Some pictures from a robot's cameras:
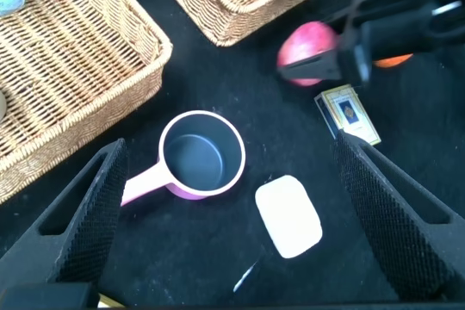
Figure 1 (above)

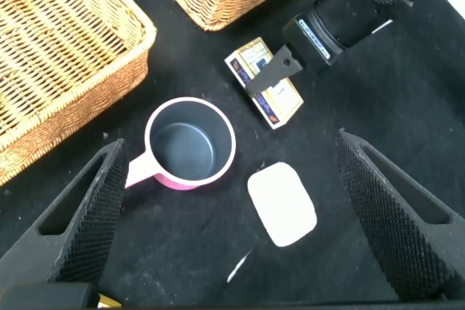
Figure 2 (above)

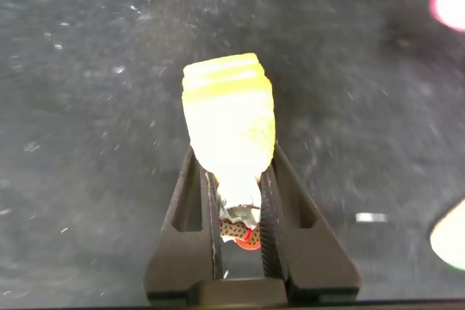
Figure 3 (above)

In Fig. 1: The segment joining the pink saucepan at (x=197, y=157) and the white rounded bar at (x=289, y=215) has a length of 125 mm.
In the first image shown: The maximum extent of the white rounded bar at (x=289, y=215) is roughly 85 mm.
